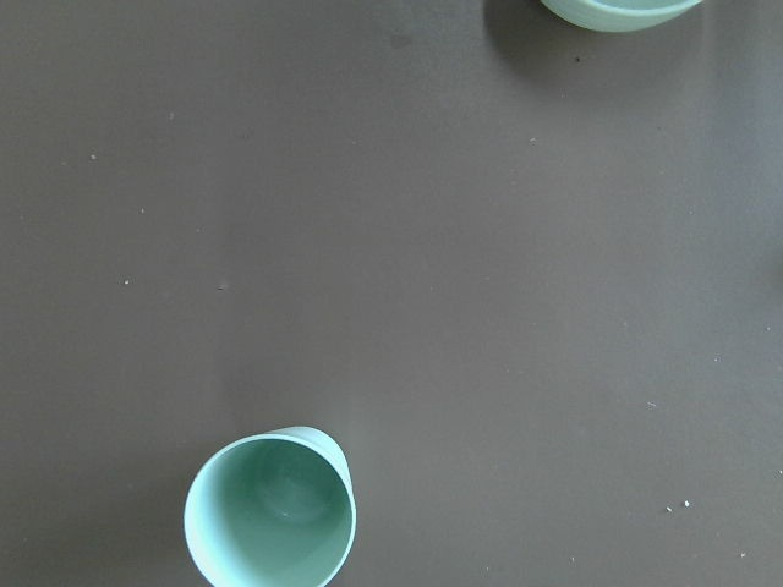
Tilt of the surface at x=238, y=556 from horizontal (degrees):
87
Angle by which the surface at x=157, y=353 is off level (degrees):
0
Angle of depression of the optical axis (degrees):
86
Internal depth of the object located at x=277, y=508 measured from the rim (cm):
8.2
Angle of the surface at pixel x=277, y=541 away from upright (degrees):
4
